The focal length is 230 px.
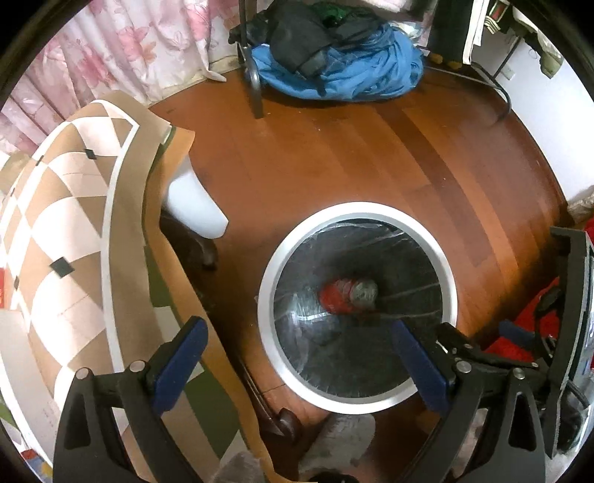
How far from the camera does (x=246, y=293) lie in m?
0.497

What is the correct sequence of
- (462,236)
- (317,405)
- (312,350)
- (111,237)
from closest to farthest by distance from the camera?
(111,237) → (317,405) → (312,350) → (462,236)

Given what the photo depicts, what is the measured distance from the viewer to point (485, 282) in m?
0.519

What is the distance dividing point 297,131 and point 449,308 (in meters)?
0.593

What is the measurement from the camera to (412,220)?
258mm

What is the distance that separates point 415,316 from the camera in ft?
0.986

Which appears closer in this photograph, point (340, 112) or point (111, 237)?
point (111, 237)

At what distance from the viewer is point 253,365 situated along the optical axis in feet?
1.505

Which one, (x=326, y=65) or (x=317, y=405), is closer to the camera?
(x=317, y=405)

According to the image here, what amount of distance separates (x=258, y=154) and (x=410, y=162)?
1.483ft

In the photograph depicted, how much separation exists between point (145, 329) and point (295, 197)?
0.477 m

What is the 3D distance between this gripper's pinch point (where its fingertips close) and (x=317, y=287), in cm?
33.0

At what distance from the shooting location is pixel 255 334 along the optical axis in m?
0.476

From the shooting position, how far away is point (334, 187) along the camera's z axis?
0.565m

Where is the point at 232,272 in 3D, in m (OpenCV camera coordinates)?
(-0.153, 0.048, 0.507)

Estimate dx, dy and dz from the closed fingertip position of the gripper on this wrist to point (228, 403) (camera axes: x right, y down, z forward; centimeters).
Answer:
(-6.9, 11.5, 5.2)

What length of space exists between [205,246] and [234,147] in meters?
0.308

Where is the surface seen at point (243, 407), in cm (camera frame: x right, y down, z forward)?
(-6.0, 16.8, 20.1)

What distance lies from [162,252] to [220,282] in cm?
27.6

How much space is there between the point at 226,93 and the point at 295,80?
0.997 feet

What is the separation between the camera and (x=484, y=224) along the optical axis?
561 millimetres

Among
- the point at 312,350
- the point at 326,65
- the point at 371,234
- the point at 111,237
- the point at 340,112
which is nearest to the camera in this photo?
the point at 111,237

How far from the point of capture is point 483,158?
628 mm

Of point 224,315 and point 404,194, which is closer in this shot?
point 224,315

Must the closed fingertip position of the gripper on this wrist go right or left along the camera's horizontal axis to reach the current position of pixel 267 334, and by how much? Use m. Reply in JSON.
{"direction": "left", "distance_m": 0.032}

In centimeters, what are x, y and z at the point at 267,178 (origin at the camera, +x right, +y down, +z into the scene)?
(-8.1, -19.1, 56.5)

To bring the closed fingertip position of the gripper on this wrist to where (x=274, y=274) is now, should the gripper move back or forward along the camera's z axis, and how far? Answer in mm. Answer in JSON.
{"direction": "forward", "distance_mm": 107}
